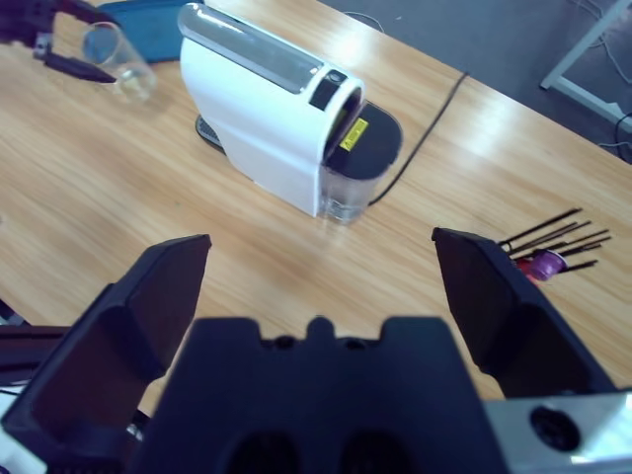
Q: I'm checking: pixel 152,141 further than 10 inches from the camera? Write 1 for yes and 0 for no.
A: 1
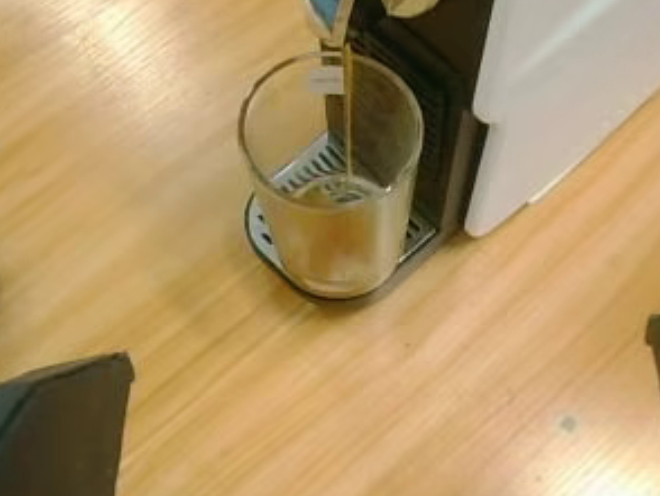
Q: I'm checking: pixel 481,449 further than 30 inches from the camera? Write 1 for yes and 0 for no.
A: 0
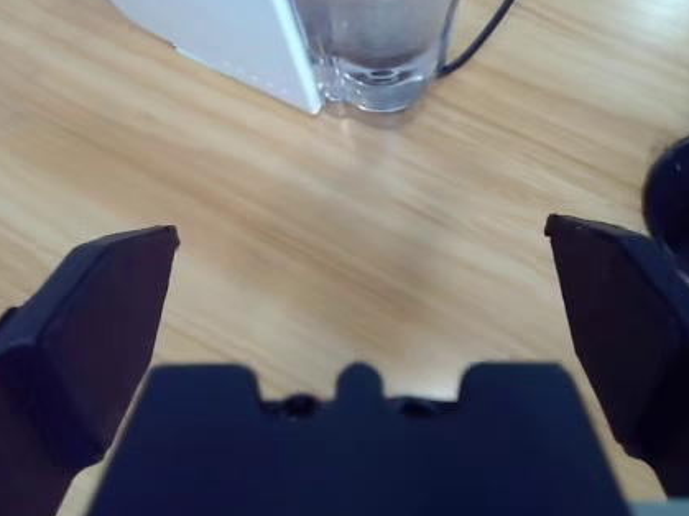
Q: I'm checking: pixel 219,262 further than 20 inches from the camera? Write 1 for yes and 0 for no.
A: 0
